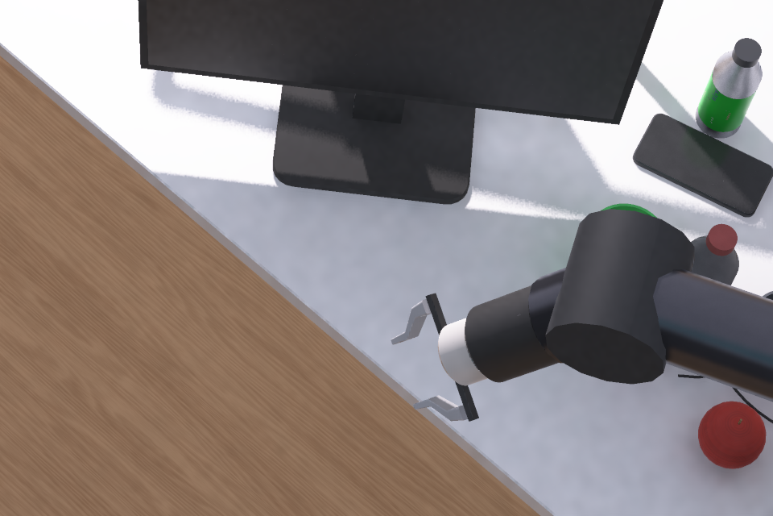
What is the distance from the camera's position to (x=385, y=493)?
3.10m

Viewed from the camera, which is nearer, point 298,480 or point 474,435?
point 474,435

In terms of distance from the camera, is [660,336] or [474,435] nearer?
[660,336]

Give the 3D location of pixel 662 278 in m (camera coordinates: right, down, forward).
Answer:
(0.235, 0.018, 1.888)

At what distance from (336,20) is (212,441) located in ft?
3.22

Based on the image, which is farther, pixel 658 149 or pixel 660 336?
pixel 658 149

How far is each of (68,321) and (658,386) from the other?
3.567 ft

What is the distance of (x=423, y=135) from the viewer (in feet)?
8.14

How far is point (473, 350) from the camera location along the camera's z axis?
197.6cm

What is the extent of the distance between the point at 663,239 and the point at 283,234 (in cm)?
63.0

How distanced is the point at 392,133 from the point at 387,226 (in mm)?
113

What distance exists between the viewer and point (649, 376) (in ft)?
6.28

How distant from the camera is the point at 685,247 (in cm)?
191.8

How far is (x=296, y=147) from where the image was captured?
2.46 m

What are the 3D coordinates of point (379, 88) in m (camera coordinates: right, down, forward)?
(-0.007, -0.184, 2.400)

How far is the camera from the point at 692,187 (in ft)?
8.14

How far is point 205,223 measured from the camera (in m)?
2.44
